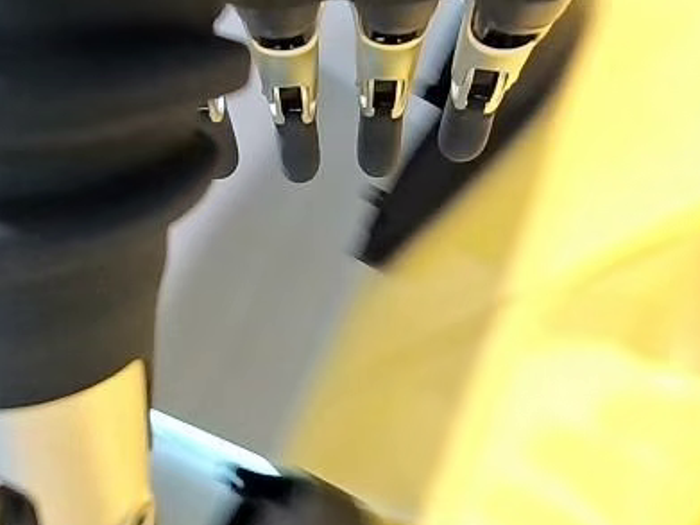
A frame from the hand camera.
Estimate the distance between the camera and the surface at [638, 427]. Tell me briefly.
Maybe 21.1 centimetres.
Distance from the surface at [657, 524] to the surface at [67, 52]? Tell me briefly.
About 22.2 centimetres.
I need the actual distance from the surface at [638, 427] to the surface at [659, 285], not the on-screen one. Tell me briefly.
About 6.0 centimetres, straight-line.
